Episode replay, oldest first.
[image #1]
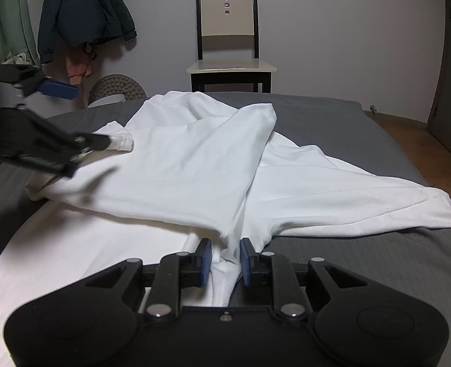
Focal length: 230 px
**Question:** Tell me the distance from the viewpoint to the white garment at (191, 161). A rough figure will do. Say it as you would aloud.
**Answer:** Eight inches

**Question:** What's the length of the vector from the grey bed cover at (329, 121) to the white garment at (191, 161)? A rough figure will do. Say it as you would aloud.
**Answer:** Ten inches

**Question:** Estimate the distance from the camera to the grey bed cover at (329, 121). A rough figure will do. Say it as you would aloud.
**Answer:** Thirteen inches

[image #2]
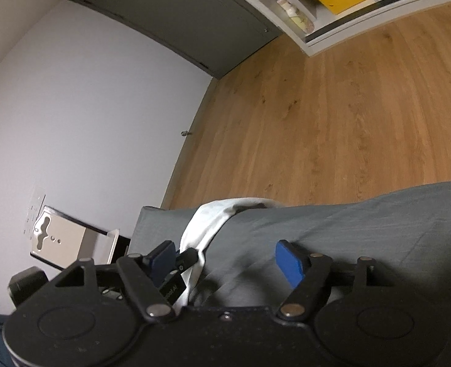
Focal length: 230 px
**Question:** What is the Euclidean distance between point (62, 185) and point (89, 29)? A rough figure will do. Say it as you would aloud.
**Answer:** Fifty-three inches

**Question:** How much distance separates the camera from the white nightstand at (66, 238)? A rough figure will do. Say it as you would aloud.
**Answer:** Forty-six inches

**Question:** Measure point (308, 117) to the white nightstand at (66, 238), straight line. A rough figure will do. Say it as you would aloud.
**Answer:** Sixty inches

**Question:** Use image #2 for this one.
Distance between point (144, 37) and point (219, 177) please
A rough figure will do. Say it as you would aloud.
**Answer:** Fifty-nine inches

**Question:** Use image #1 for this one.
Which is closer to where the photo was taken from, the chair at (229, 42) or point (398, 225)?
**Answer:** Point (398, 225)

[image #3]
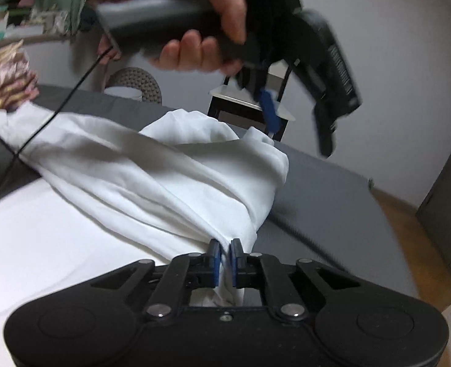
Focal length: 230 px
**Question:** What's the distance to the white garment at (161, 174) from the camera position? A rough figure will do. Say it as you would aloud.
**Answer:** Eight inches

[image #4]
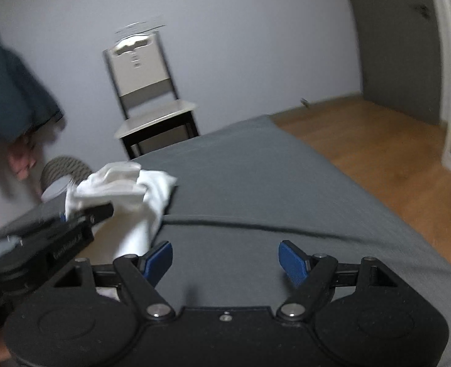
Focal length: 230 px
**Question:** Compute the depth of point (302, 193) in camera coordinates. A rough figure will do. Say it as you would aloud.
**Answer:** Eleven inches

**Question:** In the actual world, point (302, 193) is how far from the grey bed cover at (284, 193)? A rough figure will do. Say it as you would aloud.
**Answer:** One inch

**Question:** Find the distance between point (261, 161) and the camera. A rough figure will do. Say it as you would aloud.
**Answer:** Fourteen inches

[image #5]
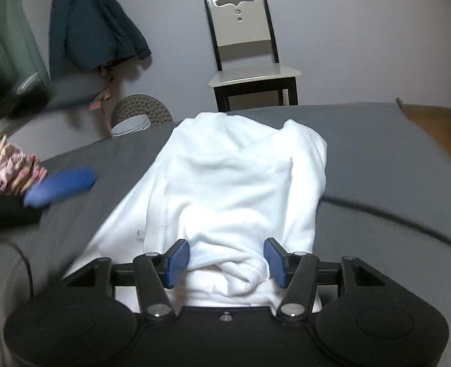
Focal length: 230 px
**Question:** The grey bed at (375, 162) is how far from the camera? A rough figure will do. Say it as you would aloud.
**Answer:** Ten inches

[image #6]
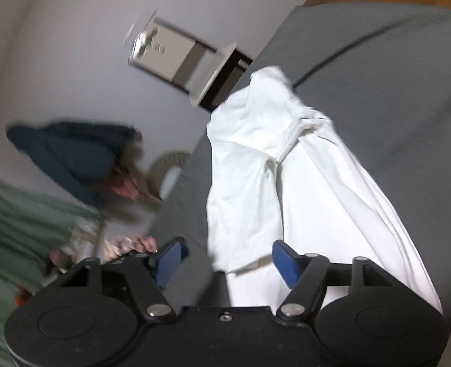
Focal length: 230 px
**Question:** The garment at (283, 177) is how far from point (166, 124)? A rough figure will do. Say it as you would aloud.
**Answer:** Fifty-nine inches

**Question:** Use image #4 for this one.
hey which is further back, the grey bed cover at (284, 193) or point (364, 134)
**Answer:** Point (364, 134)

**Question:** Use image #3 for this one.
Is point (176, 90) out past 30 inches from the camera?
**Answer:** Yes

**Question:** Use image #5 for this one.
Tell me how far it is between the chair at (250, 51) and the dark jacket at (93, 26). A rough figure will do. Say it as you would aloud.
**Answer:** Thirty-six inches

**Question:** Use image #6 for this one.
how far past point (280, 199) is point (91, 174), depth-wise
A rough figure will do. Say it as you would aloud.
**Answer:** Thirty-seven inches

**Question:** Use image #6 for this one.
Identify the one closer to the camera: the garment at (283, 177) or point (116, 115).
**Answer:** The garment at (283, 177)

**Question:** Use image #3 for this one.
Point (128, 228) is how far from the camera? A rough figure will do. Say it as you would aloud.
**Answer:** Six inches

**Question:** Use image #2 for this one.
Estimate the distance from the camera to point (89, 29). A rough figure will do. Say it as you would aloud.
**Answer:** Fifty-four inches

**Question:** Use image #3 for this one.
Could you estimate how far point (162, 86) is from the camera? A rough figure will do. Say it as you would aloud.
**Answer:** Fifty-seven inches

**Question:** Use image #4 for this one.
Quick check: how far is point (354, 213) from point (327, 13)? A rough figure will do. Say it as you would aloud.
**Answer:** Seventy-seven inches

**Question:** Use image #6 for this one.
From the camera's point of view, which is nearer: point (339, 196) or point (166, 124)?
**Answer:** Point (339, 196)

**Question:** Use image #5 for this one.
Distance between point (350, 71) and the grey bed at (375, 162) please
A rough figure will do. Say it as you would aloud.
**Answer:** Fifty-four inches

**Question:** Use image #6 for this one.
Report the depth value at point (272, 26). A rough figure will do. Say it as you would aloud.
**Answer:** Fifty-three inches

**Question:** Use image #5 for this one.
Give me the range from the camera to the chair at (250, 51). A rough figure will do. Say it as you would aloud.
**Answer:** Forty-seven inches

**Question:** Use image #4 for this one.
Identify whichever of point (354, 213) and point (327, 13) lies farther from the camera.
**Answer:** Point (327, 13)

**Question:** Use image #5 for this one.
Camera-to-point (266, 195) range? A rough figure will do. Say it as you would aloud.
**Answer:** Seven inches

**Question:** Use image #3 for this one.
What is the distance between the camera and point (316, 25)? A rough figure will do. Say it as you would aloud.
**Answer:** Five inches

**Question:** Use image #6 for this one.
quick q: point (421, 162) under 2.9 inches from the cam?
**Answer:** No

